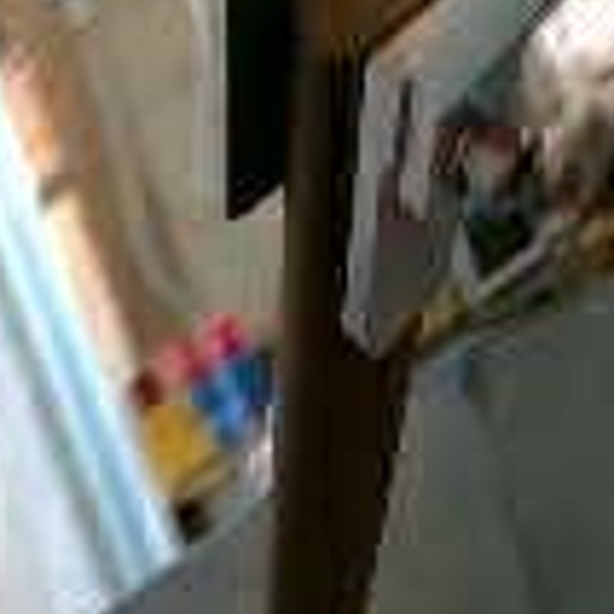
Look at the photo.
<question>How far off is pixel (8, 298) from pixel (425, 611)? Give it in mm. Number only.</question>
<answer>327</answer>
<question>In this picture, how far from the camera is pixel (8, 165)? Give it in mm. Number only.</question>
<answer>640</answer>
<question>Say the depth of pixel (240, 593). Give it in mm. Number only.</question>
<answer>562</answer>
